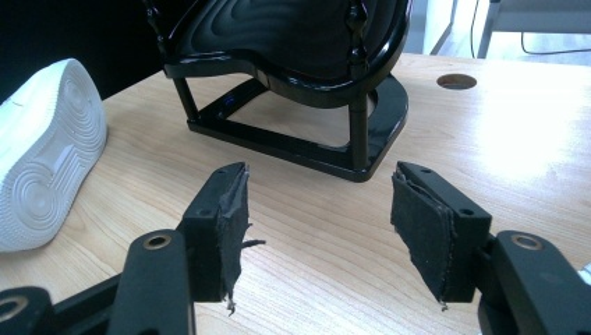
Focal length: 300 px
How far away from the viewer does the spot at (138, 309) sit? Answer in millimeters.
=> 50 mm.
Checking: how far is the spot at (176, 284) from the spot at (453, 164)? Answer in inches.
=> Straight line: 11.9 in.
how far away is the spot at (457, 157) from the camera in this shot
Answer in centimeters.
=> I'd estimate 30.4 cm.
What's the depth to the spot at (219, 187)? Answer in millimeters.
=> Estimated at 85 mm.
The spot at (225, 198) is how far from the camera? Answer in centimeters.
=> Looks like 8.1 cm.
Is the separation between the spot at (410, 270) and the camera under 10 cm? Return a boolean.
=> False
